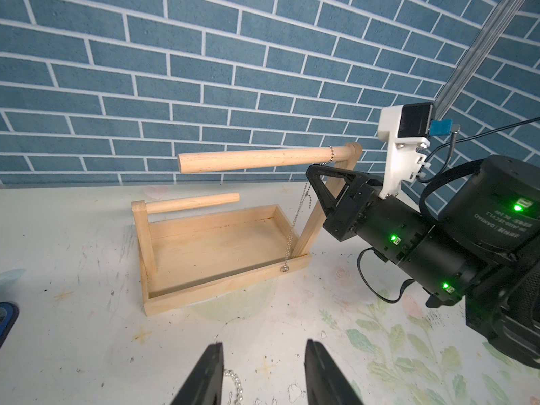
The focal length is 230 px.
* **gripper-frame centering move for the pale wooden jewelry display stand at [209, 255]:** 10.5 cm to the left, 17.0 cm down
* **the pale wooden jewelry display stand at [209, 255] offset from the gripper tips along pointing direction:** 29.6 cm
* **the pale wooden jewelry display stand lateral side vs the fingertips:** left
